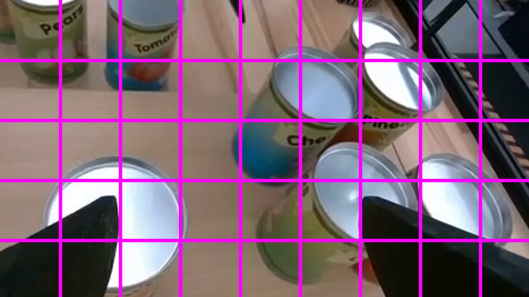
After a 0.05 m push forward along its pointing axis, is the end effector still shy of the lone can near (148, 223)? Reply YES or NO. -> YES
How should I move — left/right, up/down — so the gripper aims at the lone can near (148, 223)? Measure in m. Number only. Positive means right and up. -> -0.041, -0.051
